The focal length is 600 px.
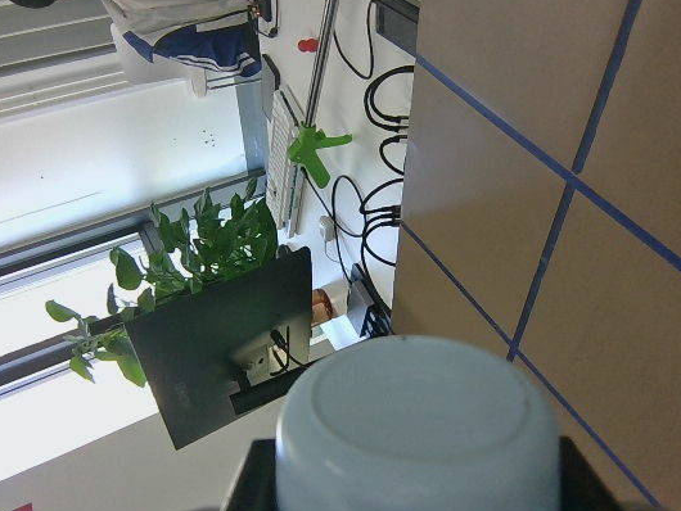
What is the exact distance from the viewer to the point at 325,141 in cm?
99.7

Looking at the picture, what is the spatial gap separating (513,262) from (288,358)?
67.6 cm

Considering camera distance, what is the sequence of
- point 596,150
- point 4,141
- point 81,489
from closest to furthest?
1. point 596,150
2. point 81,489
3. point 4,141

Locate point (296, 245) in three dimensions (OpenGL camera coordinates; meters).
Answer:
(-0.116, 0.025, -1.570)

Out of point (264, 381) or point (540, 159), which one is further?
point (264, 381)

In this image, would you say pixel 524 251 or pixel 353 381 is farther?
pixel 524 251

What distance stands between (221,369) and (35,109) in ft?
9.214

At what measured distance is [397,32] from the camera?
2.418 ft

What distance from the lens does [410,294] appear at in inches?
34.13

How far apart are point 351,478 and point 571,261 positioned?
1.566ft

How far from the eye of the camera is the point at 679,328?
45.0cm

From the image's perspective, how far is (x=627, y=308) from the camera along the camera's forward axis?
490 mm

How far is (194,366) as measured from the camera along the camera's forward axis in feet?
3.450

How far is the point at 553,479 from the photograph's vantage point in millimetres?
112

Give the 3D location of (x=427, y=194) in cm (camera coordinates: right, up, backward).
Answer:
(10.6, 7.4, -72.4)

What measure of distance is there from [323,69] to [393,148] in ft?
0.510

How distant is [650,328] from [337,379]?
1.424 feet

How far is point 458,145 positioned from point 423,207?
0.127 meters

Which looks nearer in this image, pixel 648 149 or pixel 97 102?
pixel 648 149

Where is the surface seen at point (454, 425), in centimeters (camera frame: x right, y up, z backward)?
(2.1, -3.1, -11.0)

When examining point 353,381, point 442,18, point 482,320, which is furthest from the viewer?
point 482,320

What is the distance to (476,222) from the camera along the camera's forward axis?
25.56 inches

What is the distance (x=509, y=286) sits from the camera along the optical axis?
63.4cm
